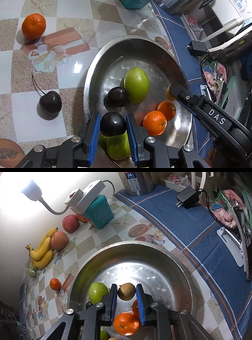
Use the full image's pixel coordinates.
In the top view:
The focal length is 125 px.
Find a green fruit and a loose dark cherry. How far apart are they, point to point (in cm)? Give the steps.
Green fruit: pixel (136, 85), depth ≈ 17.0 cm
Loose dark cherry: pixel (50, 102), depth ≈ 12.6 cm
Difference across the image ≈ 10.5 cm
Depth difference = 17.0 − 12.6 = 4.4 cm
Distance = √(difference across the image² + depth difference²) = √(10.5² + 4.4²) = 11.4 cm
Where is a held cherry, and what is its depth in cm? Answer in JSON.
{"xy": [113, 124], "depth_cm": 11.1}
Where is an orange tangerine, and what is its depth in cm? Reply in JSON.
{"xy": [33, 25], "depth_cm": 12.7}
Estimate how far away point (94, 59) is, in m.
0.152
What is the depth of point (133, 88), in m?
0.171
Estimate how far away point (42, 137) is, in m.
0.125
